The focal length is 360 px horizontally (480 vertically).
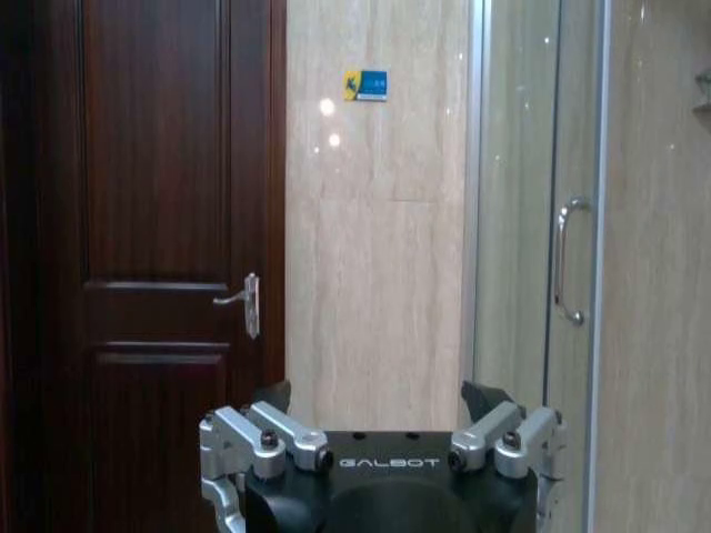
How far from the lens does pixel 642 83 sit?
1056 mm

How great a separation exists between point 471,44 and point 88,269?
4.021 ft

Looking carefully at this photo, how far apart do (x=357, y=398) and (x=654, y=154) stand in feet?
3.393

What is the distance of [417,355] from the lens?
3.391ft

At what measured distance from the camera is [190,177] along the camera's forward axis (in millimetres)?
1076

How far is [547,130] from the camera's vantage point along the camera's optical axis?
0.670 metres

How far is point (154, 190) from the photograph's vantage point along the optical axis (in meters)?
1.071

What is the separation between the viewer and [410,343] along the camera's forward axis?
103.1cm

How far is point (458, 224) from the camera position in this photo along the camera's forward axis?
1.030 metres

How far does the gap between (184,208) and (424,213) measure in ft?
2.352

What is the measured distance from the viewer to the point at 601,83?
1.893 feet

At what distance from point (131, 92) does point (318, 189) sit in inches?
23.99

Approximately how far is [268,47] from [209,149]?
0.293 meters

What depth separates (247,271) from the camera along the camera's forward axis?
1093 millimetres

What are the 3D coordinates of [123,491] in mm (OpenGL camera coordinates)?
(-737, -513, -1099)

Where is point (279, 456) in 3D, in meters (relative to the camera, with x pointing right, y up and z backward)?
(-0.029, -0.049, -0.126)

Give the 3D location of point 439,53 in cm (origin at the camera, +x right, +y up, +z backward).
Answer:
(22.0, 46.0, -101.1)

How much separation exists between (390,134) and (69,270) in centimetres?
99.8
